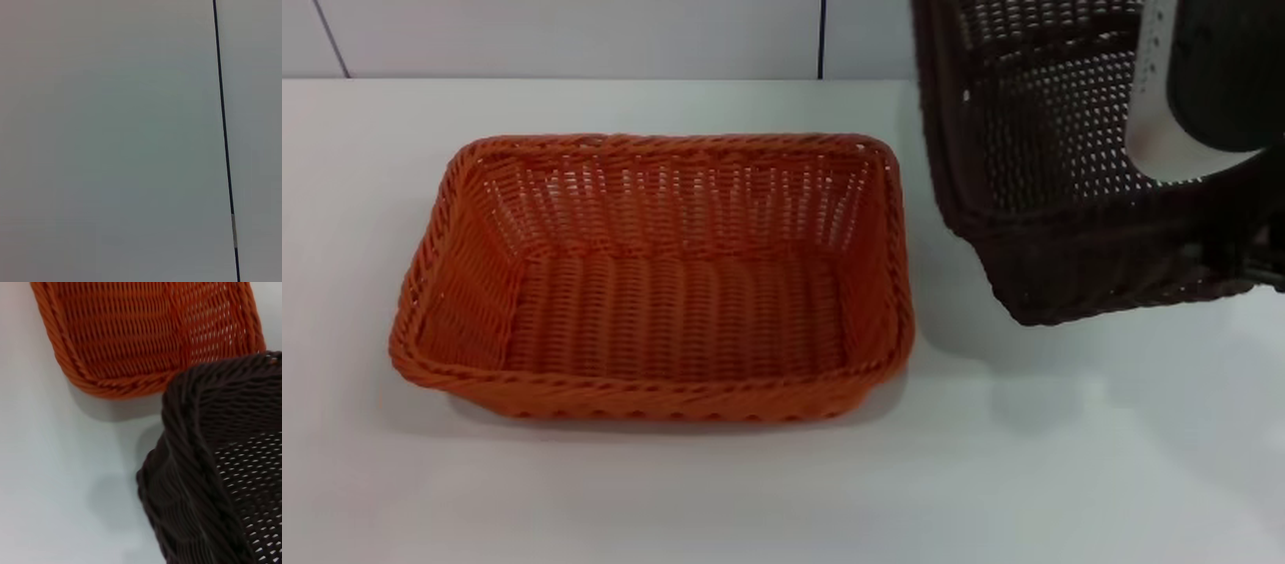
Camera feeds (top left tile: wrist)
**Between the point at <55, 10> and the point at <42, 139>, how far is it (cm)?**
I'd say 21.6 cm.

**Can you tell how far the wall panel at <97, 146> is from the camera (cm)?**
Estimated at 56.2 cm.

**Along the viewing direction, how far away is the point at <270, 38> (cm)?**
About 51.6 cm.

